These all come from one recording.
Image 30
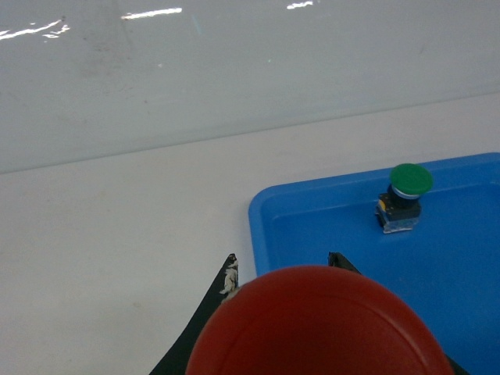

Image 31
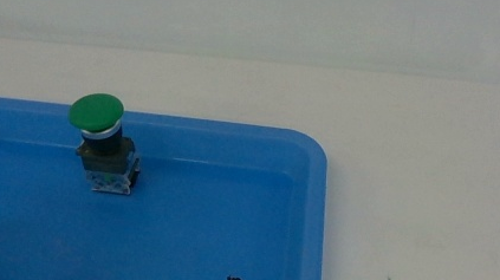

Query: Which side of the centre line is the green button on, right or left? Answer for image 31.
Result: Left.
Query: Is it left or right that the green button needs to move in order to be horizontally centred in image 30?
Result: Left.
